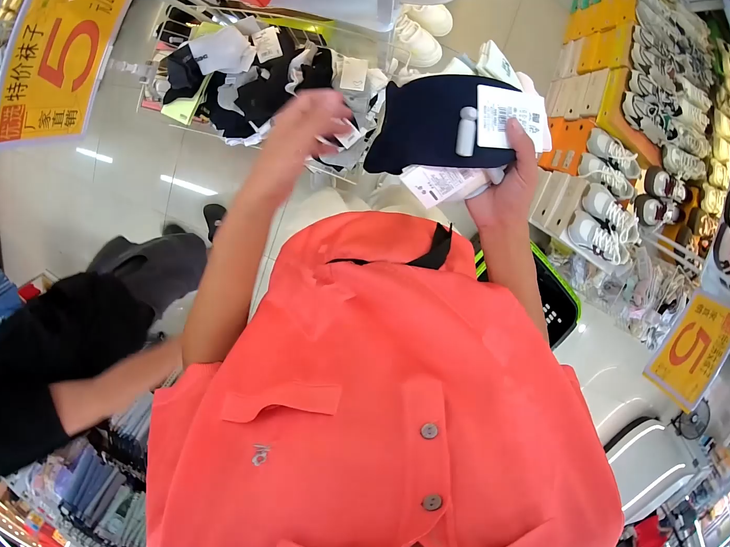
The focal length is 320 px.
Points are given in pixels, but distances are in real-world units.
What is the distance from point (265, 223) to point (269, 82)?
1.324 feet

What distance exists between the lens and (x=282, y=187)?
284 millimetres

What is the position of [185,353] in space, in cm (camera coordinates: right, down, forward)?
(-20.0, 9.0, 31.0)

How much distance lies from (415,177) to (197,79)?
0.549 meters

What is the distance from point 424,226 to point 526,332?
0.687ft

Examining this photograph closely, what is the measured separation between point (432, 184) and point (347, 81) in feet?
1.426

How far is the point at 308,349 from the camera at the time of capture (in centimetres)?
26.0

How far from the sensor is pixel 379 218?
1.479ft

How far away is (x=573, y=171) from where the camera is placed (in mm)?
882

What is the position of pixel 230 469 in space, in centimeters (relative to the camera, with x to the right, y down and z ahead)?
(-8.7, 13.3, 17.1)

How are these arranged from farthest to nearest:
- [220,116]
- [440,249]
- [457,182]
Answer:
1. [220,116]
2. [440,249]
3. [457,182]

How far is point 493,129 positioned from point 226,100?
0.554 m

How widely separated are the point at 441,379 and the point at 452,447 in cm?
5.6

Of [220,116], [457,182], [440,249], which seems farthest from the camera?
[220,116]

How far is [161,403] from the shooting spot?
10.42 inches

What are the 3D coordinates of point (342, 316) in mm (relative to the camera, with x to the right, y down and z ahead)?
(-21, 40, 292)

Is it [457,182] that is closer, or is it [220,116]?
[457,182]

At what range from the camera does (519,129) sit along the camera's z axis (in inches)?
9.72

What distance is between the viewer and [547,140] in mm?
275

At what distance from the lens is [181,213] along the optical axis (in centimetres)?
139.9

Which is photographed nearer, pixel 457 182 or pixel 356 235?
pixel 457 182

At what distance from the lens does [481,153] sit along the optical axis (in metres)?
0.263
